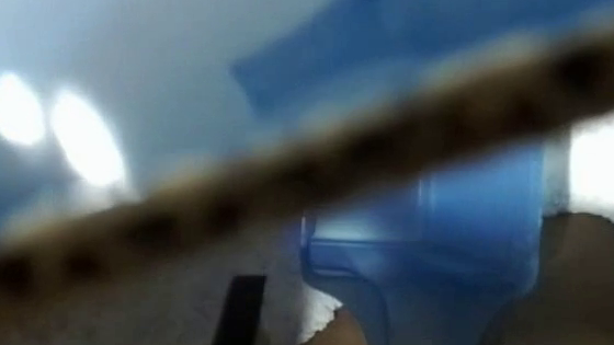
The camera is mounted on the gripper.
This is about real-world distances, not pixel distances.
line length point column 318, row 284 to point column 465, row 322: 1.5 inches
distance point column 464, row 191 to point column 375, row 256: 1.1 inches
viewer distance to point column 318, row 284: 7.8 inches
